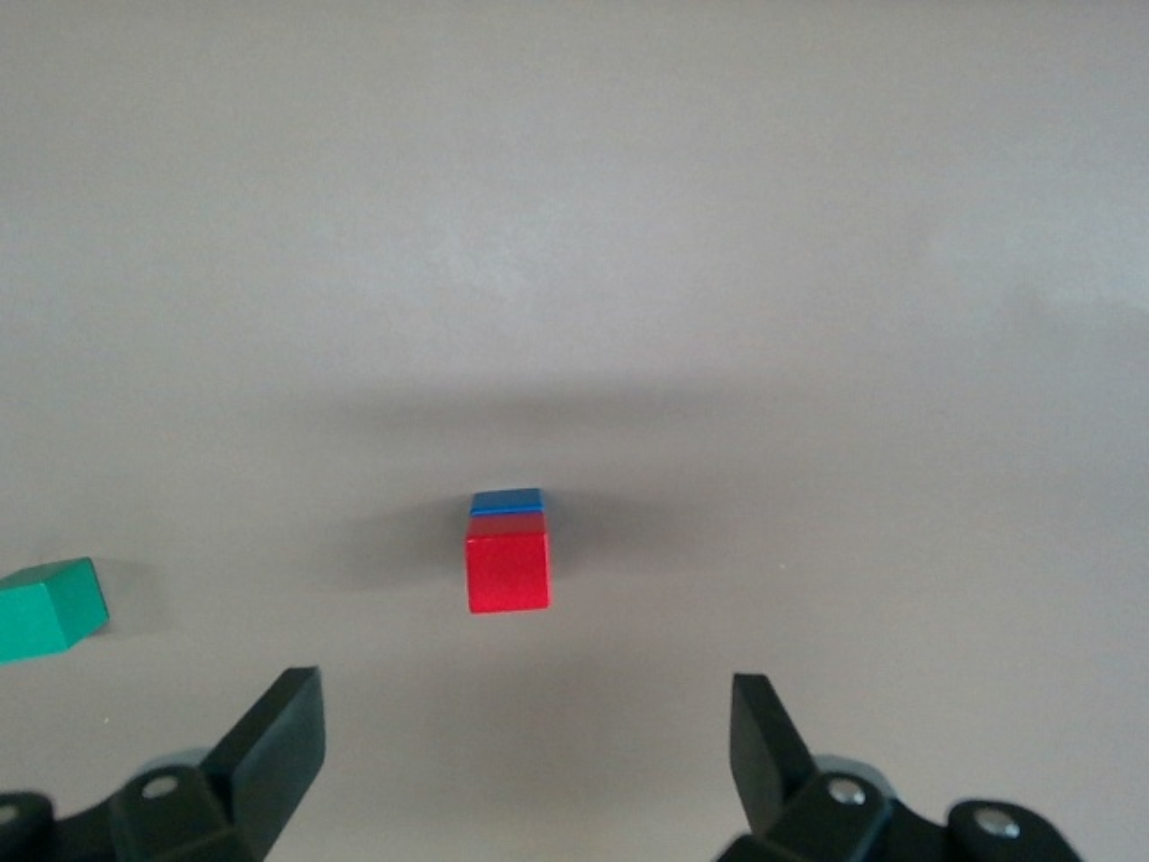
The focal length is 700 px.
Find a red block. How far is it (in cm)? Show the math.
Position in the image: (508, 555)
Endpoints: (504, 516), (510, 609)
Apparent size = √((510 - 504)² + (609 - 516)²) = 93 px
Physical size ≈ 5.8 cm
Distance from the camera = focal length · physical size / apparent size = 700 · 5.8 / 93 = 43.7 cm
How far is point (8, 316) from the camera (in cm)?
46.0
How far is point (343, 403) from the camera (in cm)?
48.8
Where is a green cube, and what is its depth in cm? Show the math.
Position in the image: (54, 606)
Endpoints: (38, 566), (56, 650)
Apparent size = √((56 - 38)² + (650 - 566)²) = 86 px
Physical size ≈ 6.0 cm
Distance from the camera = focal length · physical size / apparent size = 700 · 6.0 / 86 = 48.8 cm
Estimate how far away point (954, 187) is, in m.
0.500
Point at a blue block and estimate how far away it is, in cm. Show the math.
Position in the image: (516, 501)
Endpoints: (472, 504), (542, 499)
Apparent size = √((542 - 472)² + (504 - 499)²) = 70 px
Physical size ≈ 4.8 cm
Distance from the camera = focal length · physical size / apparent size = 700 · 4.8 / 70 = 48.0 cm
